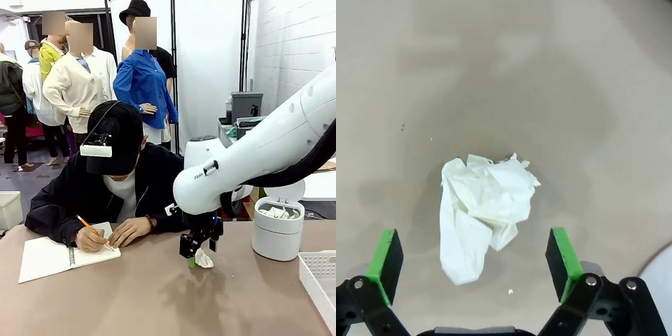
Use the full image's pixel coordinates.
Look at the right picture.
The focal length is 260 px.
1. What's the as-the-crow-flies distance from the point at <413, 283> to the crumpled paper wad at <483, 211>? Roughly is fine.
115 millimeters
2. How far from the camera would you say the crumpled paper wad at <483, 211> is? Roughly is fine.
130 millimeters
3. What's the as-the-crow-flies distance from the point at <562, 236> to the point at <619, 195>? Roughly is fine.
74 millimeters
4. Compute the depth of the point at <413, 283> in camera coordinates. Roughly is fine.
192 millimeters
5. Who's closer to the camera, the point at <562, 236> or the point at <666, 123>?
the point at <562, 236>
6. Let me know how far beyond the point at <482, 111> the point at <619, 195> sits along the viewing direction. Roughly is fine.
32 millimeters
